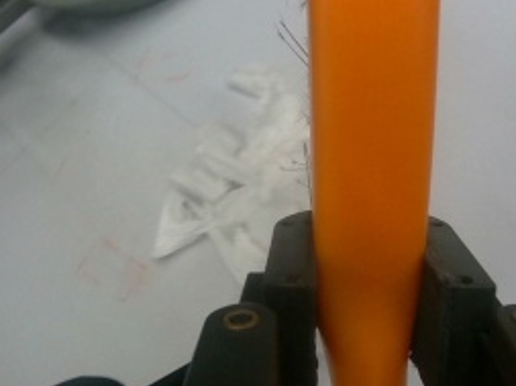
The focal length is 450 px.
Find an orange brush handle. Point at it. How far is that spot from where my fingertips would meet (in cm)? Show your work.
Where the fingertips would meet: pixel (354, 250), depth: about 11.2 cm
Orange brush handle: pixel (372, 15), depth: about 7.3 cm
Forward = object depth - fingertip depth = 7.3 - 11.2 = -3.9 cm
Right of the fingertips: about 0.0 cm
Down from the fingertips: about -4.1 cm
Straight-line distance = sqrt(forward^2 + right^2 + down^2) = sqrt((-3.9)^2 + 0.0^2 + (-4.1)^2) = 5.7 cm
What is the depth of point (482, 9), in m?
0.28
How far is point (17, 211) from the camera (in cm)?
30.3
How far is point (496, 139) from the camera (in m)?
0.24
